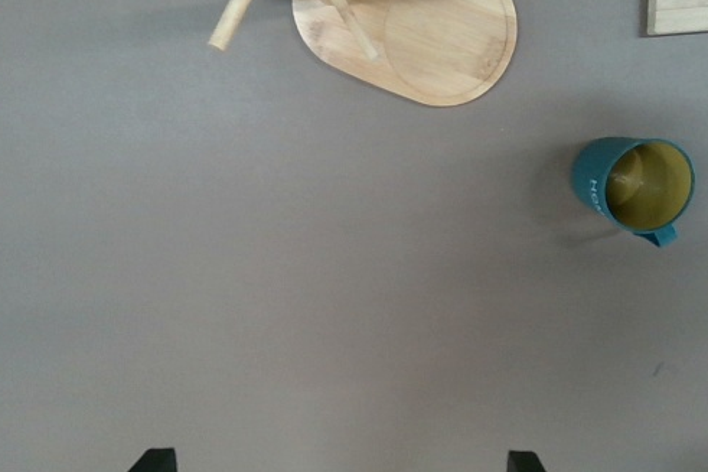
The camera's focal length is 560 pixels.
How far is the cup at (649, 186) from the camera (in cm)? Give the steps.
Physical size: about 11.1 cm
Endpoints: (581, 152), (687, 205)
Size in the image = sqrt((687 - 581)^2 + (205 - 152)^2) = 119 px
Depth = focal length * physical size / size in the image = 560 * 11.1 / 119 = 52.2 cm
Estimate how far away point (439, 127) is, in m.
0.57
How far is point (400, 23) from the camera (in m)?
0.53
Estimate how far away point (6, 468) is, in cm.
68.7
